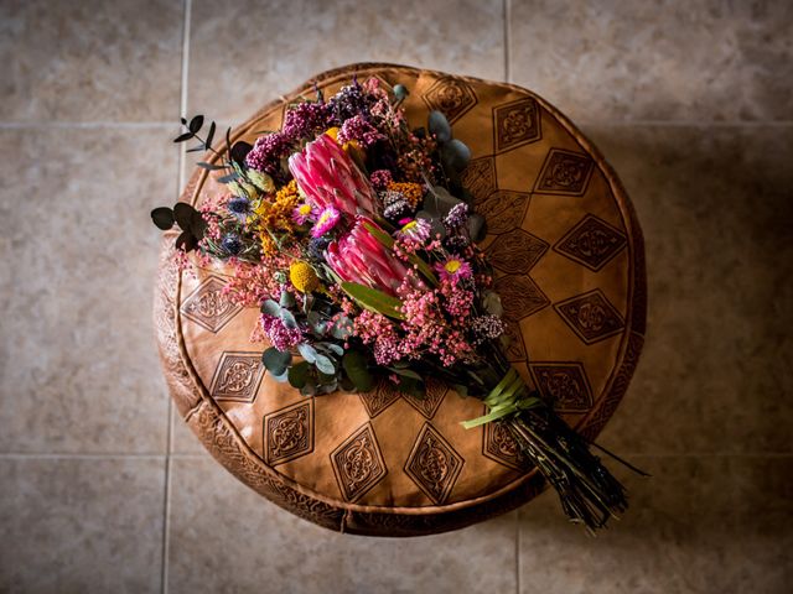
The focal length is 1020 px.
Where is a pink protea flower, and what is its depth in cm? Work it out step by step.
Pixel: (331, 178)
Opposite edges: (297, 152), (372, 213)
Size in the image = √((372 - 297)² + (213 - 152)²) = 97 px
Physical size ≈ 8.6 cm
Distance from the camera = focal length × physical size / size in the image = 1020 × 8.6 / 97 = 90.4 cm
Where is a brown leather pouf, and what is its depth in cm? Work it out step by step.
Pixel: (385, 428)
Opposite edges: (237, 477), (616, 183)
Size in the image = √((616 - 237)² + (477 - 183)²) = 480 px
Physical size ≈ 50.4 cm
Distance from the camera = focal length × physical size / size in the image = 1020 × 50.4 / 480 = 107.1 cm
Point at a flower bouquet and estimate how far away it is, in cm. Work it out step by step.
Pixel: (374, 267)
Opposite edges: (200, 115), (616, 512)
Size in the image = √((616 - 200)² + (512 - 115)²) = 575 px
Physical size ≈ 54.7 cm
Distance from the camera = focal length × physical size / size in the image = 1020 × 54.7 / 575 = 97.0 cm
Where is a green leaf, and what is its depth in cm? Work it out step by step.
Pixel: (410, 256)
Opposite edges: (364, 223), (436, 279)
Size in the image = √((436 - 364)² + (279 - 223)²) = 91 px
Physical size ≈ 8.2 cm
Distance from the camera = focal length × physical size / size in the image = 1020 × 8.2 / 91 = 91.9 cm
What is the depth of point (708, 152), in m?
1.436
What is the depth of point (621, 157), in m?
1.440
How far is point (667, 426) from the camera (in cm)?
139.6
